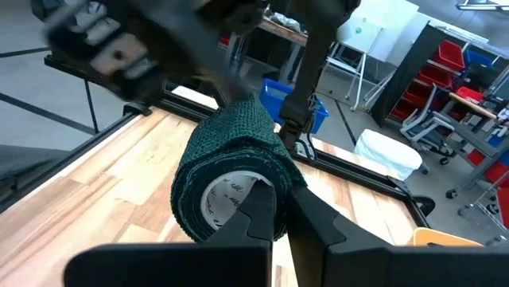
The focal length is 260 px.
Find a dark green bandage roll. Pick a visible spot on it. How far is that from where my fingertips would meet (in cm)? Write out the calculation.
Where the fingertips would meet: pixel (281, 188), depth ≈ 10.9 cm
Dark green bandage roll: pixel (231, 172), depth ≈ 10.0 cm
Forward = object depth - fingertip depth = 10.0 - 10.9 = -0.9 cm
Right of the fingertips ≈ -2.0 cm
Down from the fingertips ≈ -0.8 cm
Distance = sqrt(forward^2 + right^2 + down^2) = sqrt((-0.9)^2 + (-2.0)^2 + (-0.8)^2) = 2.3 cm
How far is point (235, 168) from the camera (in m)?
0.099
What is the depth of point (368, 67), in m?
4.727
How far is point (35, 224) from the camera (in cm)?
31.9
